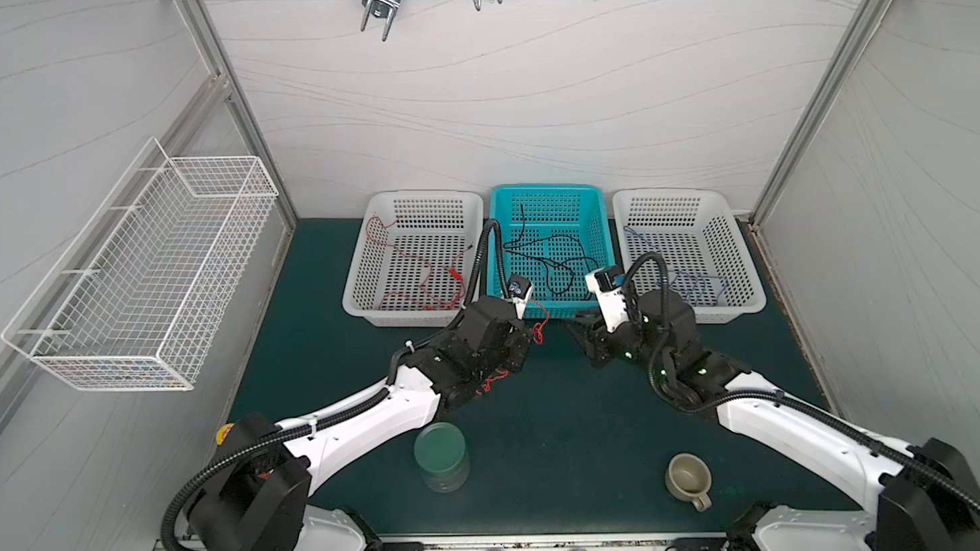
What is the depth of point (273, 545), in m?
0.43
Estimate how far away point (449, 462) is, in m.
0.75
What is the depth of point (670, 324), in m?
0.61
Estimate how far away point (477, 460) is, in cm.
86.0
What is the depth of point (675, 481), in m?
0.80
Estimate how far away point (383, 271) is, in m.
1.12
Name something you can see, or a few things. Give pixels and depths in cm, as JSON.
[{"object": "blue cable", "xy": [720, 299], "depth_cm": 107.5}, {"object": "red cable in basket", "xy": [457, 275], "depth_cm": 111.8}, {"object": "beige ceramic mug", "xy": [689, 475], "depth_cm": 84.2}, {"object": "green cylindrical container", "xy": [441, 456], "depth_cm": 75.8}]
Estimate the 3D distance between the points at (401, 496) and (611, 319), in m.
0.46
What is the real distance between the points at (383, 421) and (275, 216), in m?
0.89
